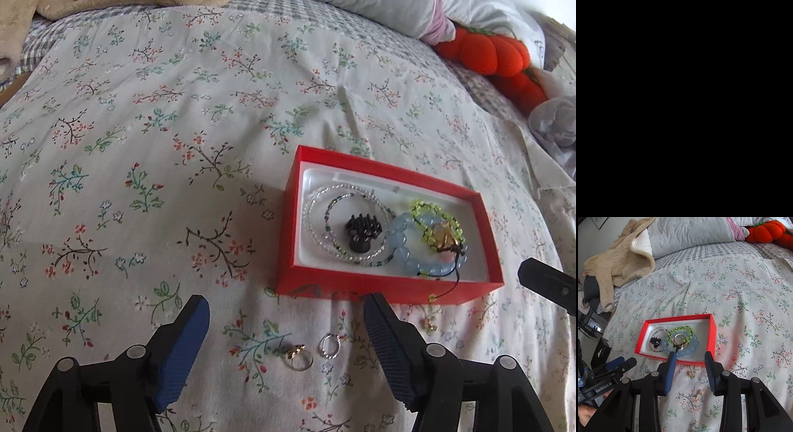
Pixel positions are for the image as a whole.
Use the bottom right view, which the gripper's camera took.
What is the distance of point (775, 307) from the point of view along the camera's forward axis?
18.0 cm

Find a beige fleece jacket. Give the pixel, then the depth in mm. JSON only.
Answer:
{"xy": [616, 260], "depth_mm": 692}

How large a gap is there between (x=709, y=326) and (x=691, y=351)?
56 millimetres

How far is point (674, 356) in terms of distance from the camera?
4.09 inches

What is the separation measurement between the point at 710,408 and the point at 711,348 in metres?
0.122

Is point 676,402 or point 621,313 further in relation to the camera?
point 621,313

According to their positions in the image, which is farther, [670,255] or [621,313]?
[670,255]

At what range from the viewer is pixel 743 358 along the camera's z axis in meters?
0.166

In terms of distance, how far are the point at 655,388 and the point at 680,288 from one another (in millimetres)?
388

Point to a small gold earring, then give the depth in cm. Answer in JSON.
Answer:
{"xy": [691, 374], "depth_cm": 19.5}

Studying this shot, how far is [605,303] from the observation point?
687 mm

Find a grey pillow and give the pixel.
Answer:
[687,231]

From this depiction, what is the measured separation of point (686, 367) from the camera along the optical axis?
8.21 inches

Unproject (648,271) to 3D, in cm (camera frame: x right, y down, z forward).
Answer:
(-20.4, -29.4, 48.1)

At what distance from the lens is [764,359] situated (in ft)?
0.484

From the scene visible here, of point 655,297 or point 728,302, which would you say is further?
point 655,297

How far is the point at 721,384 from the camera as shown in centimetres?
6.5

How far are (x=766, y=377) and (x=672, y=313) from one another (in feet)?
0.981

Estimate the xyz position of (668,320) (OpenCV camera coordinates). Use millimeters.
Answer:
(-40, -9, 241)

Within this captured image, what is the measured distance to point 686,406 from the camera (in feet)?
0.522
